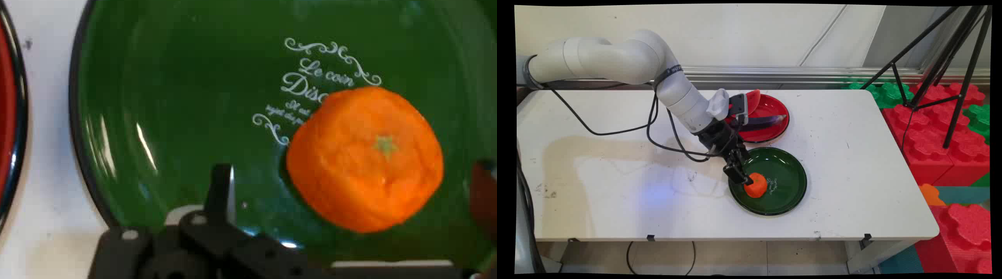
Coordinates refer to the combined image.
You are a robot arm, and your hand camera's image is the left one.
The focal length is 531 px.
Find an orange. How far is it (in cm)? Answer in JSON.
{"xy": [365, 158], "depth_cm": 21.5}
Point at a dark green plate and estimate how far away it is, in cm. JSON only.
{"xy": [189, 50], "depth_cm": 26.6}
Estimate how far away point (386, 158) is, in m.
0.216
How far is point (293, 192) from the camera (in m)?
0.256
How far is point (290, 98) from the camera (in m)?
0.267
